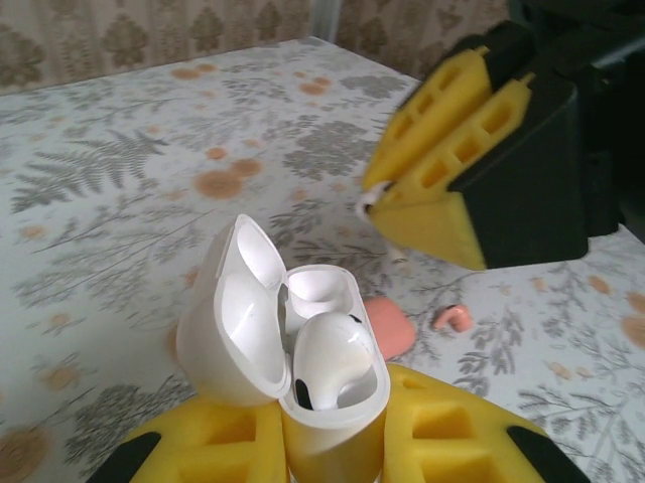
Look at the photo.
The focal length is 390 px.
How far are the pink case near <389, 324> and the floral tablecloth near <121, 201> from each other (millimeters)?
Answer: roughly 250 millimeters
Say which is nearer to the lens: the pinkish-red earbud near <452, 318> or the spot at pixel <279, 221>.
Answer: the pinkish-red earbud near <452, 318>
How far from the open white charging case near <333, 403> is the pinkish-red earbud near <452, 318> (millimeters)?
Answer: roughly 248 millimeters
